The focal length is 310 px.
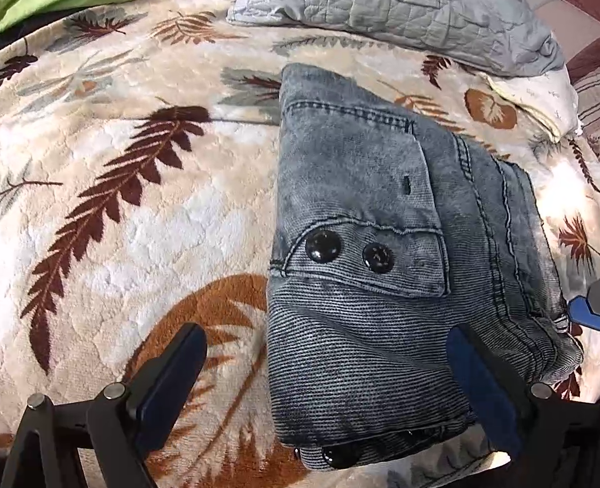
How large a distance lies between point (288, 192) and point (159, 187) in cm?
9.8

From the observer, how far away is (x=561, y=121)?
380mm

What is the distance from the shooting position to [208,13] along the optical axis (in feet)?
1.217

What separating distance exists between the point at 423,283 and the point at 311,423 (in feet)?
0.244

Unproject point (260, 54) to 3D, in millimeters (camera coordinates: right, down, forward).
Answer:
(-53, -230, 326)

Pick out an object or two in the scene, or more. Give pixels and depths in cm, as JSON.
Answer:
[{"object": "bed", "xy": [133, 216], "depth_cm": 17.0}, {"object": "pants", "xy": [385, 266], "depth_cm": 12.5}]

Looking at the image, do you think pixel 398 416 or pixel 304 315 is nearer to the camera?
pixel 398 416

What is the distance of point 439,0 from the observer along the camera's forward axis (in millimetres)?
353

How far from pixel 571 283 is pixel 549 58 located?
0.492 metres

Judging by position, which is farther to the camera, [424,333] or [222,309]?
[222,309]

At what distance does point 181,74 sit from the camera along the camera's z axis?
10.64 inches

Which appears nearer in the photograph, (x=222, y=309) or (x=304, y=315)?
(x=304, y=315)

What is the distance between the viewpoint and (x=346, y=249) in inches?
4.89

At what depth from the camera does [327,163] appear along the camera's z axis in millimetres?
150

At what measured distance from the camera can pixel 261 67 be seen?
12.07 inches

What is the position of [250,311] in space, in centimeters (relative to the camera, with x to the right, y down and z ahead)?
(-2.6, 3.5, 15.6)

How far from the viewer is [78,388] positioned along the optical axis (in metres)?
0.114

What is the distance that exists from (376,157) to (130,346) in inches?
6.36
